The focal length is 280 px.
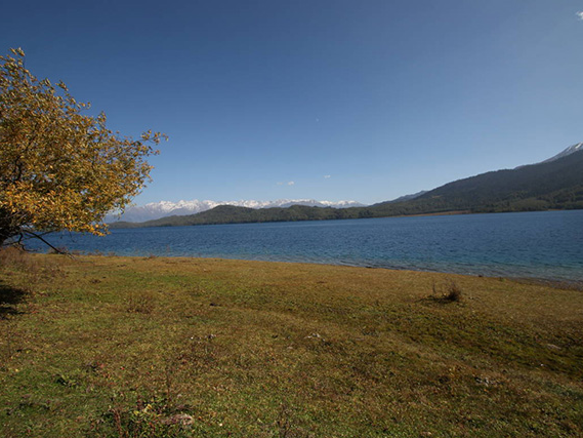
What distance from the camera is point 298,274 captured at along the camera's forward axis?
26.6 metres

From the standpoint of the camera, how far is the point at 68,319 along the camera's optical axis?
11270 millimetres

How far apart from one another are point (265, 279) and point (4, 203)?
17.0 meters

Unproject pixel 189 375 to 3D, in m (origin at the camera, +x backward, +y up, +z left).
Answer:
(-7.44, -4.24, 2.76)

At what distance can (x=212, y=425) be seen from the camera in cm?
544

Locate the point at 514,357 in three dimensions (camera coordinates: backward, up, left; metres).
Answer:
(-10.44, -5.21, -8.39)

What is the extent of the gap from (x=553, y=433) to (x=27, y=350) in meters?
13.8

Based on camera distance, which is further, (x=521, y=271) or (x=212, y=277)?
(x=521, y=271)

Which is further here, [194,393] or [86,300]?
[86,300]

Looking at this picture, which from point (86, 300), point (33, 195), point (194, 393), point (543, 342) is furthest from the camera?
point (86, 300)

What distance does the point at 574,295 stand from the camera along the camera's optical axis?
19.6 metres

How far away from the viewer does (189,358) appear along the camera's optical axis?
8.55 m

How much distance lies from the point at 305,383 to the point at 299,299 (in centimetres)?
953

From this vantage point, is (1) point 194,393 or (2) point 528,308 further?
(2) point 528,308

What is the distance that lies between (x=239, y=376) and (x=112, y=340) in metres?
5.10

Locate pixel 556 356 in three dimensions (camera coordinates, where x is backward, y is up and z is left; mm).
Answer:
(-10602, -5249, -10108)

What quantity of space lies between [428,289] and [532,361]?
1004 cm

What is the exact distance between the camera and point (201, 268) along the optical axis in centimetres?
2814

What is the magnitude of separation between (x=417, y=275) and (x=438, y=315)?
44.7 ft

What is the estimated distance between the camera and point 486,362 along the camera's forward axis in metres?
9.91

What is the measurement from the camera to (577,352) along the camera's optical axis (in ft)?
35.9

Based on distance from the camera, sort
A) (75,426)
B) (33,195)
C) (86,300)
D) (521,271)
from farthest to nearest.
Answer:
(521,271)
(86,300)
(33,195)
(75,426)

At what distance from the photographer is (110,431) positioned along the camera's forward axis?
488 cm
